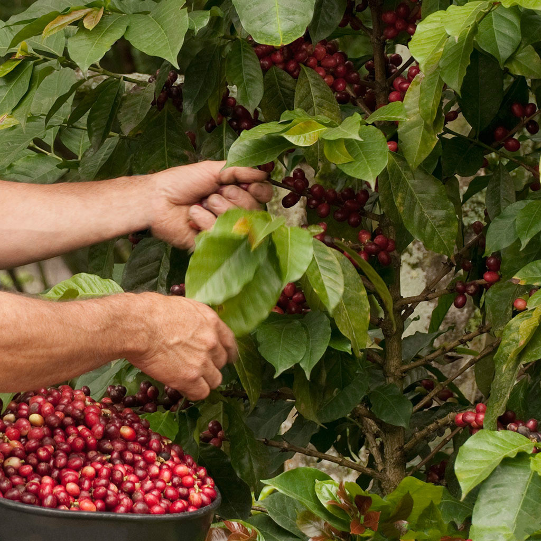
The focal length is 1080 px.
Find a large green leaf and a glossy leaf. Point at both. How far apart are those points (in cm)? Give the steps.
Large green leaf: pixel (353, 308), depth ~ 150.8 cm
Glossy leaf: pixel (245, 74), depth ~ 163.1 cm
Offset in the image plane ~ 38.1 cm
Depth offset = 163.1 - 150.8 = 12.3 cm
Total distance = sqrt(offset in the image plane**2 + depth offset**2) = sqrt(38.1**2 + 12.3**2) = 40.0 cm
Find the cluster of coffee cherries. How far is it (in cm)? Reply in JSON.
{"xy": [316, 62], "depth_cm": 170.0}
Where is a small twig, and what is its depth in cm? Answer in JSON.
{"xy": [322, 457], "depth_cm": 172.3}
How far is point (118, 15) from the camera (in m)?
1.54
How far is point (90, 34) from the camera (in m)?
1.50
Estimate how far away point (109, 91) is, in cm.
174.5
